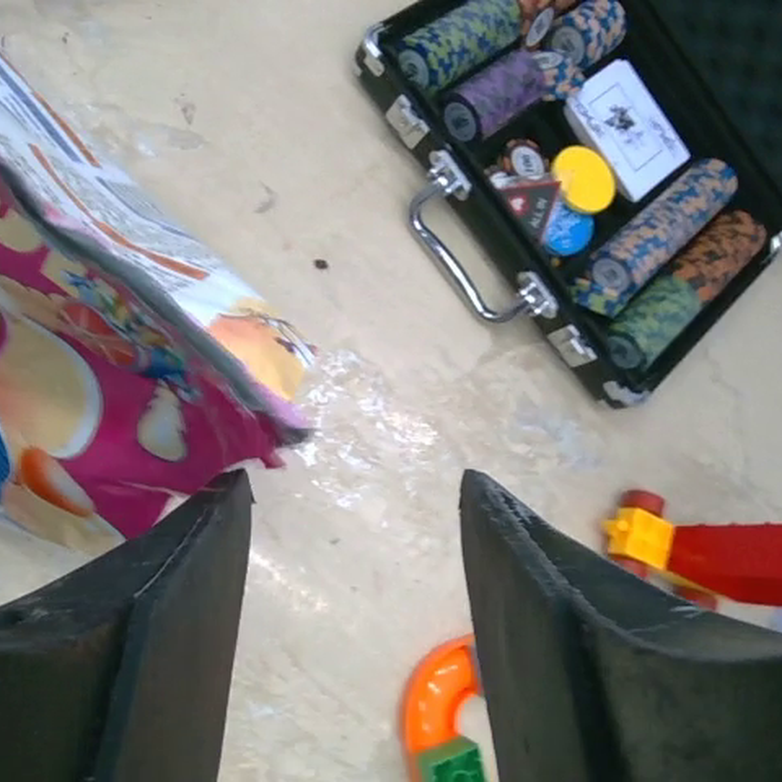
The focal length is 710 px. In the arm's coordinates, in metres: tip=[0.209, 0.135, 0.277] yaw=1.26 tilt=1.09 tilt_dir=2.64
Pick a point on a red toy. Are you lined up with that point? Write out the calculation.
Red toy: at (764, 564)
Where the gripper would land if lowered straight down: (189, 559)
Error right in the picture ≈ 0.309 m
Error up in the picture ≈ -0.004 m
Picture right, in the arm's axes = (cos(yaw), sin(yaw)) = (cos(1.26), sin(1.26)) = (0.306, 0.952)
Picture up, in the arm's axes = (-sin(yaw), cos(yaw)) = (-0.952, 0.306)
Move = error right × picture right + error up × picture up = 0.309 × (0.306, 0.952) + (-0.004) × (-0.952, 0.306) = (0.098, 0.293) m
New position = tip + move = (0.209, 0.135) + (0.098, 0.293) = (0.307, 0.428) m
Length of the move = √(0.098² + 0.293²) = 0.309 m
Lined up (within 0.02 m)? 0.309 ≥ 0.02, so no
